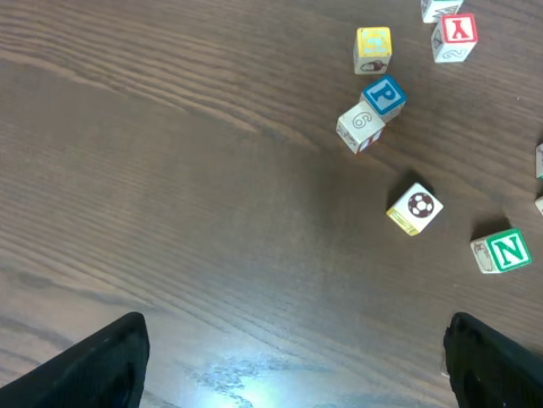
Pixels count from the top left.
Question: Assuming x increases rightward, does the blue-lettered cube near [385, 95] have a smaller x-coordinate than the image's centre pixel?
Answer: no

Question: If someone wants to set a spoon beside the blue-lettered cube near [385, 95] on the same side as the gripper, which side, right or left, in the camera's view should they use?
Answer: left

Question: Reading the image from its top edge downward, does the blue-lettered cube near [385, 95] come after the shell-sided cube near [417, 207]?
Answer: no

